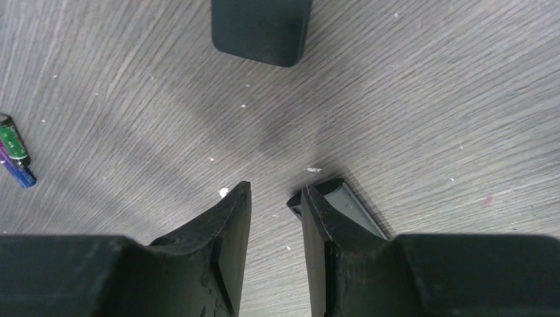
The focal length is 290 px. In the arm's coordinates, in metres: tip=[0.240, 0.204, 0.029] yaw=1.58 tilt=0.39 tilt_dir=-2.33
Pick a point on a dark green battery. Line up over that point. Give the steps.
Dark green battery: at (16, 151)
Spot straight below the gripper: (285, 170)
Error right in the picture ~ -0.202 m
Error up in the picture ~ -0.016 m, after correcting for the viewing angle (in raw pixels, the point is above the landing spot)
Picture right, in the arm's axes = (cos(yaw), sin(yaw)) = (cos(1.58), sin(1.58)) = (-0.009, 1.000)
Picture up, in the arm's axes = (-sin(yaw), cos(yaw)) = (-1.000, -0.009)
Move = error right * picture right + error up * picture up = -0.202 * (-0.009, 1.000) + (-0.016) * (-1.000, -0.009) = (0.018, -0.202) m
New position = tip + move = (0.240, 0.204) + (0.018, -0.202) = (0.258, 0.002) m
Length of the move = sqrt(0.018**2 + (-0.202)**2) = 0.203 m
Lined up already (within 0.02 m)? 0.203 >= 0.02, so no
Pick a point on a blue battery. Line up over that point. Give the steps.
Blue battery: at (22, 174)
Spot straight below the gripper: (285, 170)
Error right in the picture ~ -0.214 m
Error up in the picture ~ -0.040 m
Picture right, in the arm's axes = (cos(yaw), sin(yaw)) = (cos(1.58), sin(1.58)) = (-0.009, 1.000)
Picture up, in the arm's axes = (-sin(yaw), cos(yaw)) = (-1.000, -0.009)
Move = error right * picture right + error up * picture up = -0.214 * (-0.009, 1.000) + (-0.040) * (-1.000, -0.009) = (0.042, -0.214) m
New position = tip + move = (0.240, 0.204) + (0.042, -0.214) = (0.282, -0.010) m
Length of the move = sqrt(0.042**2 + (-0.214)**2) = 0.218 m
Lined up already (within 0.02 m)? 0.218 >= 0.02, so no
